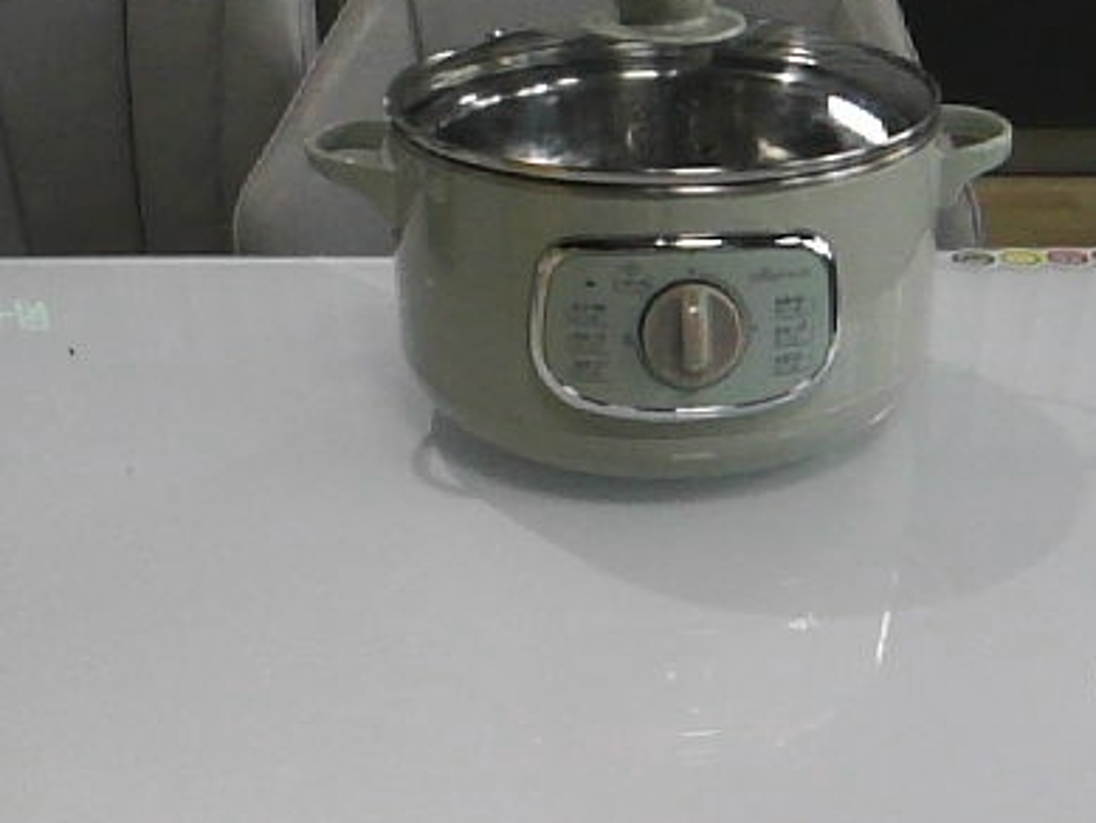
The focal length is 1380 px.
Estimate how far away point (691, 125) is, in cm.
54.9
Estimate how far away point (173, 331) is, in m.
0.739
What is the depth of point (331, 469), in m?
0.618
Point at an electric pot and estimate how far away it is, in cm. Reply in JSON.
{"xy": [666, 209], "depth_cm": 51.2}
